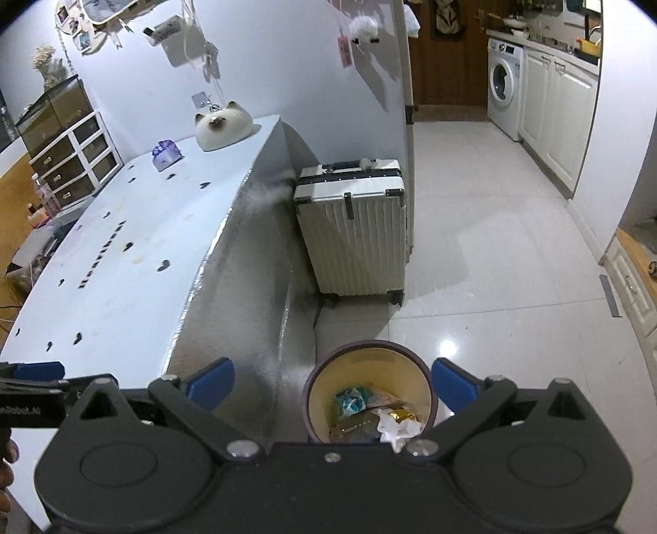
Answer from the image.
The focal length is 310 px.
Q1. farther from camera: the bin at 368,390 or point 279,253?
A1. point 279,253

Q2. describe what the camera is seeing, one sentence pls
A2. A dark gripper with blue pads is over an open bin of rubbish in a home with a pale tiled floor, next to a white-topped surface with a silvery side, with a suitcase by the wall and a washing machine and white cabinets further back.

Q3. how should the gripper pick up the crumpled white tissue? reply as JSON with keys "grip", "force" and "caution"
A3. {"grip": "pinch a raised fold from above", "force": "light", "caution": "avoid snagging the bin rim or the other rubbish, and don't tear the tissue"}

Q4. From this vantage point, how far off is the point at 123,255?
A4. 0.536 metres

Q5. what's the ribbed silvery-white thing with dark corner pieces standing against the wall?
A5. a suitcase

